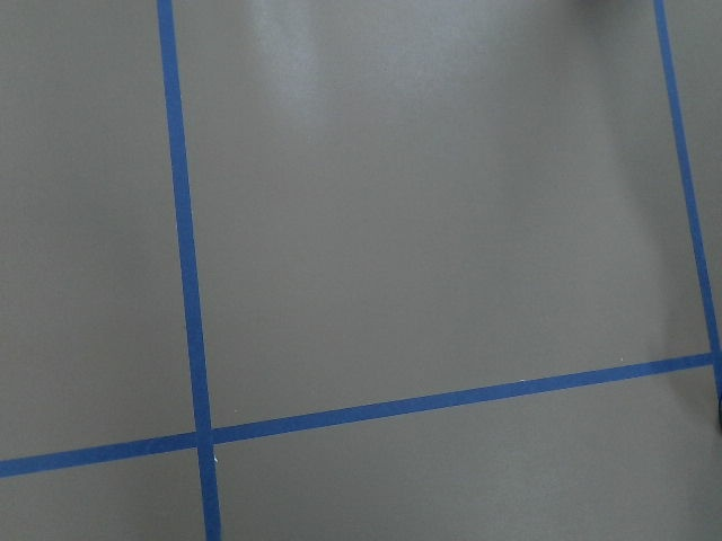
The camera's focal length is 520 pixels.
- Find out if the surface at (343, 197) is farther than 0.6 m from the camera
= no
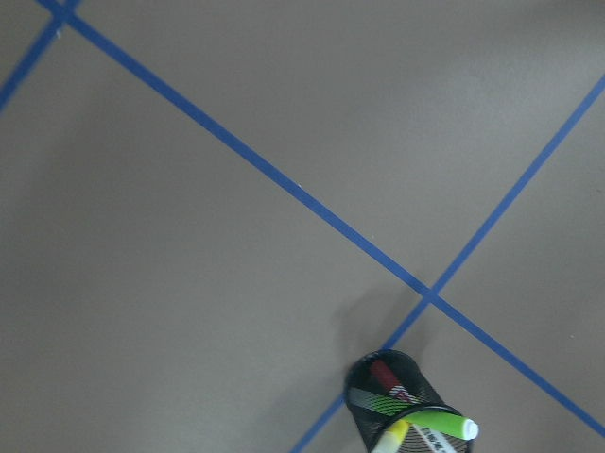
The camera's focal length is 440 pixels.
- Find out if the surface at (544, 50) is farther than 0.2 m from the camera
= yes
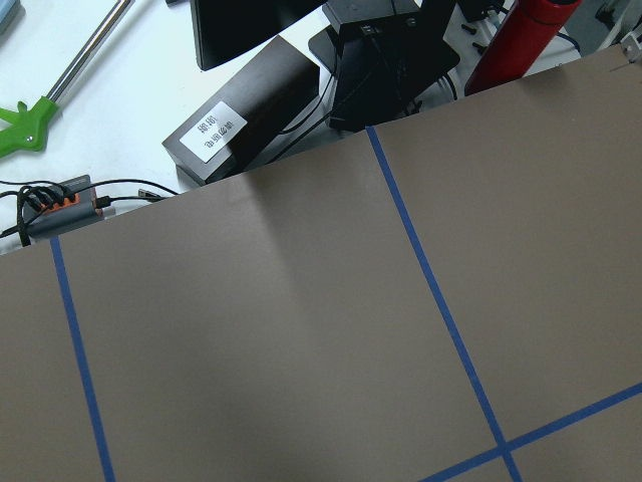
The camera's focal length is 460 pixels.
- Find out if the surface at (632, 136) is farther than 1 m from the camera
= no
